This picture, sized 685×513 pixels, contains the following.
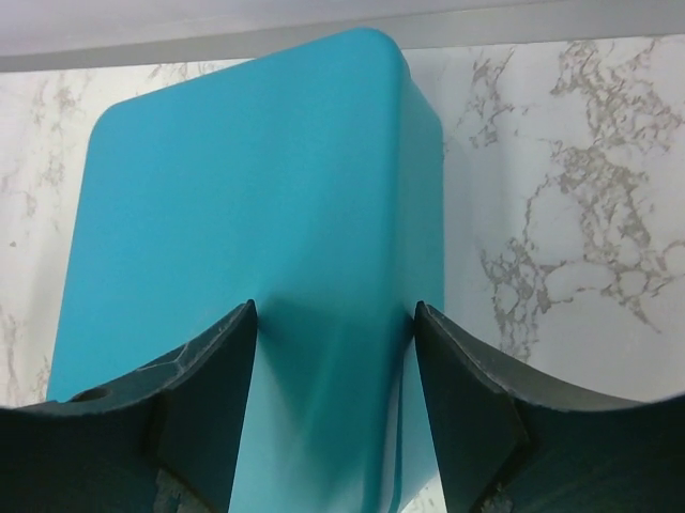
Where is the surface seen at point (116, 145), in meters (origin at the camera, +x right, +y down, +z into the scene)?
(-0.115, -0.057, 0.213)

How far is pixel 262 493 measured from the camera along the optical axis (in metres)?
0.139

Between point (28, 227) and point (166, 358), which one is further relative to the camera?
point (28, 227)

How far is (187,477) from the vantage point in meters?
0.080

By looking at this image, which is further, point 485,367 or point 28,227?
point 28,227

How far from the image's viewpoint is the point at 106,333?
7.55 inches

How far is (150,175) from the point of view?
0.648ft

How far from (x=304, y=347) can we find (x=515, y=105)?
0.457ft

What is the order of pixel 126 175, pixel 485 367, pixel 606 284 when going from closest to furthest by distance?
pixel 485 367, pixel 606 284, pixel 126 175

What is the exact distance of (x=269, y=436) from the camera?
141 millimetres

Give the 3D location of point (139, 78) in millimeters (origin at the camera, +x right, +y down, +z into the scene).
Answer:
(-158, -141, 327)

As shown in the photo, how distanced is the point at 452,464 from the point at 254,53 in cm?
26.5

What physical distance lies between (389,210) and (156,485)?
0.100m

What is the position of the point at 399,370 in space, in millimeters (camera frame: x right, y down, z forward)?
(19, 36, 134)

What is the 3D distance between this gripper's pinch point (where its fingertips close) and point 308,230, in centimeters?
3.2

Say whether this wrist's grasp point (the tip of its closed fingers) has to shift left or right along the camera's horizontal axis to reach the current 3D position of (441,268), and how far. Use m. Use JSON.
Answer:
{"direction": "right", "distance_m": 0.046}

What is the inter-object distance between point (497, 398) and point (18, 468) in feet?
0.226

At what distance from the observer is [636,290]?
0.154 meters

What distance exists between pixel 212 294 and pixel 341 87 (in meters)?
0.095

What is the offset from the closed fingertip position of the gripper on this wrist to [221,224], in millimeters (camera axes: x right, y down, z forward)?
(-47, -34, 22)

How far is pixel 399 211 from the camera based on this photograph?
0.142 metres

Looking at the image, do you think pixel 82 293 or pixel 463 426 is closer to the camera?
pixel 463 426

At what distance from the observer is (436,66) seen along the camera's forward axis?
0.205 meters

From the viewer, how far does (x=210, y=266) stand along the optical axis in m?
0.169

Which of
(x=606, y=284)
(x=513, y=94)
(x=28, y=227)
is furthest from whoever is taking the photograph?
(x=28, y=227)

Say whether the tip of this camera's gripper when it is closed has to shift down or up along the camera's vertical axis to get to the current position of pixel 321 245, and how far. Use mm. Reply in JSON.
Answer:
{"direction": "up", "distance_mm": 25}

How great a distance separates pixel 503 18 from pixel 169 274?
0.630 ft
